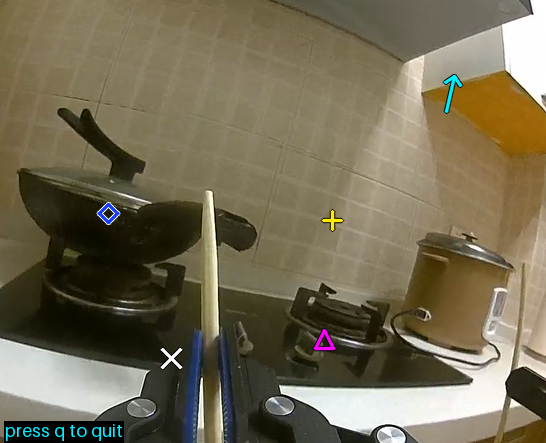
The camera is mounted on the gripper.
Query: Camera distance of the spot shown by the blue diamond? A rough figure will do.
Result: 386 mm.
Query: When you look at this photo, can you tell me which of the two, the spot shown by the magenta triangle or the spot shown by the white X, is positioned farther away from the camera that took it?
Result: The spot shown by the magenta triangle.
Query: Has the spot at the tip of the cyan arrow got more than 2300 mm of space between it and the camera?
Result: No.
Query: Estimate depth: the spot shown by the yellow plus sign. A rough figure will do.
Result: 957 mm.
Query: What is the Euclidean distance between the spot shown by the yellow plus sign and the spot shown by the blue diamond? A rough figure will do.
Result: 670 mm.
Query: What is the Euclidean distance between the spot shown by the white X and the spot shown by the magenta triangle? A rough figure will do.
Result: 298 mm.
